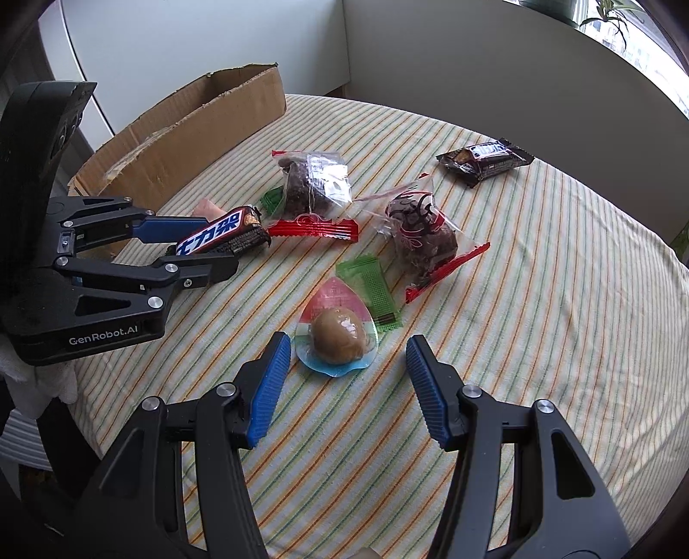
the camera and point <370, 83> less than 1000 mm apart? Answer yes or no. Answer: yes
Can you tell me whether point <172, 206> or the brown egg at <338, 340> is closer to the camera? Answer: the brown egg at <338, 340>
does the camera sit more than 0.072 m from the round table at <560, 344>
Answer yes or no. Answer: yes
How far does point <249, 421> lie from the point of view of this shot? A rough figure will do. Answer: 0.07 m
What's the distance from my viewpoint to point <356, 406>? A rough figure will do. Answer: 0.11 m
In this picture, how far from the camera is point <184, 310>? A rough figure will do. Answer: 0.14 m
